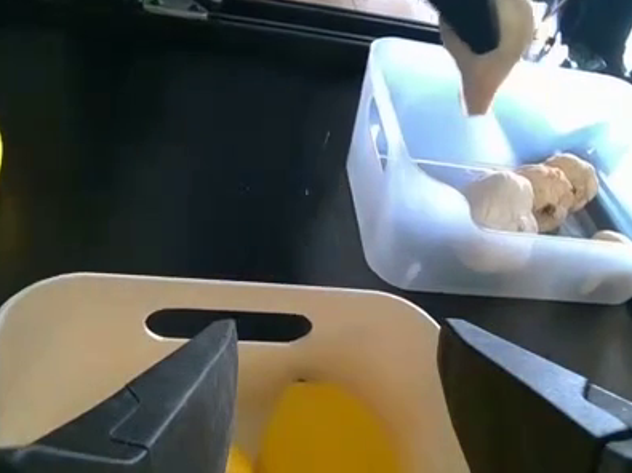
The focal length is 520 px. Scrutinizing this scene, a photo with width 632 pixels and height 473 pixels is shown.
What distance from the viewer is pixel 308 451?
17.6 cm

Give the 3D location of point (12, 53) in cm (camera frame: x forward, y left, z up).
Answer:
(36.6, 21.7, 13.1)

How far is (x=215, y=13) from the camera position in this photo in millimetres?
449

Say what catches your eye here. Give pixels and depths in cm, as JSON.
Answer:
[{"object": "lemon basket", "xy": [82, 341], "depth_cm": 17.0}]

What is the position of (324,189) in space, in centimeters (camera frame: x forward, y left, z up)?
(34.2, -0.5, 3.0)

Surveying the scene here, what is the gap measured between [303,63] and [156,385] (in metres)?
0.419

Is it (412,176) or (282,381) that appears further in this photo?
(412,176)

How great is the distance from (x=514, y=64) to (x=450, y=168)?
0.433 ft

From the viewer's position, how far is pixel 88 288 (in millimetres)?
162

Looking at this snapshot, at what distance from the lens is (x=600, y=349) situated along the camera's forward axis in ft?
0.996

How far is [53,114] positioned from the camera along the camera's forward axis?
33.1 centimetres

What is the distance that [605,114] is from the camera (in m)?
0.384

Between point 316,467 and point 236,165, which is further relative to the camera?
point 236,165

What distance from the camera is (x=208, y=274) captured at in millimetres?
272

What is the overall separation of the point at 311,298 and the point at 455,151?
0.252 m

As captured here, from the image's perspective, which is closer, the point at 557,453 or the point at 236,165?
the point at 557,453

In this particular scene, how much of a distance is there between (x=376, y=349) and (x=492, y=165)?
0.256 meters

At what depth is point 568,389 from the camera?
0.074 m
